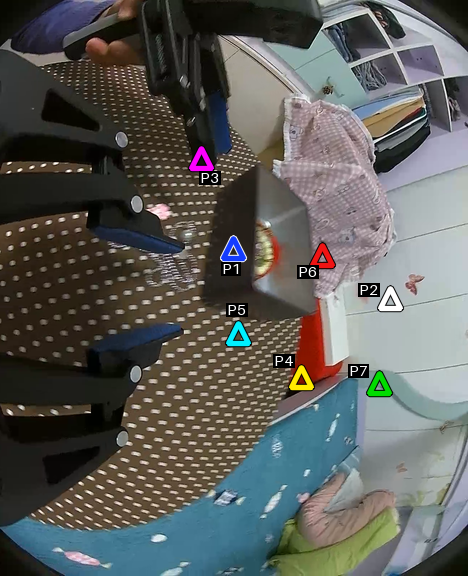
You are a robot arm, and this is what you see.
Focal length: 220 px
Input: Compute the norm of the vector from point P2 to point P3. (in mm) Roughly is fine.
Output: 1372
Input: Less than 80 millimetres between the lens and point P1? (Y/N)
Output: N
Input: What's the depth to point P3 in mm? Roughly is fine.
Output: 132
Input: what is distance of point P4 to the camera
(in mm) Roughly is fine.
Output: 1125
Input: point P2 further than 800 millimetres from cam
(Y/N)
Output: Y
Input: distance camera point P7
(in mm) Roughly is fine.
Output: 1043
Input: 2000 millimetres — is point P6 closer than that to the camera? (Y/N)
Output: Y
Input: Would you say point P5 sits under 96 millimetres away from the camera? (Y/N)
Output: N
